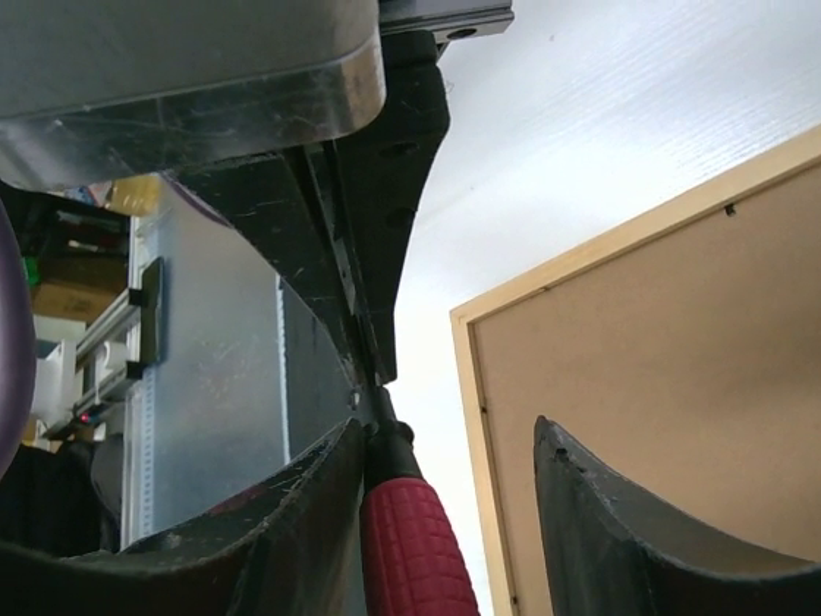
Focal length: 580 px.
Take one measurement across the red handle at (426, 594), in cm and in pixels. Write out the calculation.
Real size ≈ 2.1 cm
Endpoints: (368, 608), (471, 585)
Apparent size = √((471 − 368)² + (608 − 585)²) = 106 px
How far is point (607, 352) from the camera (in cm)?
34.5
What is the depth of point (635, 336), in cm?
33.4
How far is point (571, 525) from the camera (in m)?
0.098
